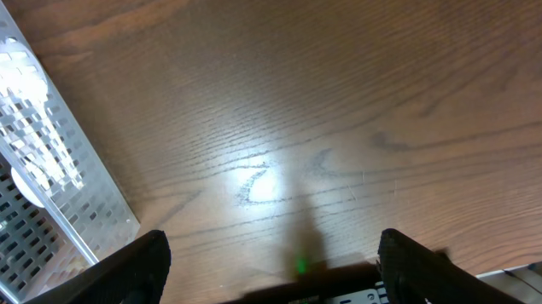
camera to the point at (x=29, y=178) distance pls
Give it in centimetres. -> 22.8 cm
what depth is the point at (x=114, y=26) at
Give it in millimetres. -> 254 mm
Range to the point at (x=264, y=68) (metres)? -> 0.269 m
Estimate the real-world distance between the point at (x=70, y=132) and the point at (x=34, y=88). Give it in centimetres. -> 5.0 cm
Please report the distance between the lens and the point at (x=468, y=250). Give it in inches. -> 14.5 in
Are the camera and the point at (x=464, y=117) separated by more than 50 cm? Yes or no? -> no
